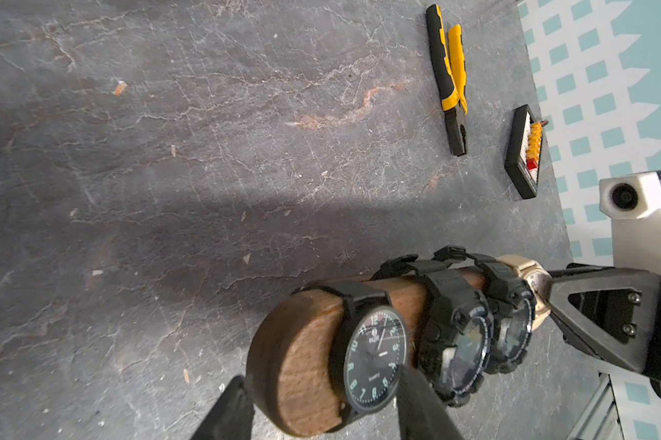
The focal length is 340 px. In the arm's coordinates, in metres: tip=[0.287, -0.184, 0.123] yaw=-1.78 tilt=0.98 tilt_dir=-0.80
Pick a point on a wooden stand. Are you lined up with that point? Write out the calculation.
Wooden stand: at (287, 375)
Where the gripper would land if it went straight down: (271, 378)
Offset right in the picture ≈ 0.006 m
Offset up in the picture ≈ 0.000 m
Picture right, in the arm's axes = (cos(yaw), sin(yaw)) = (cos(-1.78), sin(-1.78)) = (-0.208, -0.978)
Picture up, in the arm's axes = (-sin(yaw), cos(yaw)) = (0.978, -0.208)
Move = offset right · picture right + offset up · picture up = 0.006 · (-0.208, -0.978) + 0.000 · (0.978, -0.208) = (-0.001, -0.006) m
New position = tip + move = (0.287, -0.184) + (-0.001, -0.006) = (0.286, -0.190) m
Distance to move = √((-0.001)² + (-0.006)²) = 0.006 m
Lined up (within 0.02 m)? 0.006 < 0.02, so yes
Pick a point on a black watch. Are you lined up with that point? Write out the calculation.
Black watch: at (368, 352)
Where the gripper would land if it went straight down: (271, 378)
Offset right in the picture ≈ 0.040 m
Offset up in the picture ≈ 0.005 m
Picture right, in the arm's axes = (cos(yaw), sin(yaw)) = (cos(-1.78), sin(-1.78)) = (-0.208, -0.978)
Picture up, in the arm's axes = (-sin(yaw), cos(yaw)) = (0.978, -0.208)
Move = offset right · picture right + offset up · picture up = 0.040 · (-0.208, -0.978) + 0.005 · (0.978, -0.208) = (-0.003, -0.040) m
New position = tip + move = (0.287, -0.184) + (-0.003, -0.040) = (0.284, -0.224) m
Distance to move = √((-0.003)² + (-0.040)²) = 0.040 m
Lined up (within 0.02 m)? 0.040 ≥ 0.02, so no
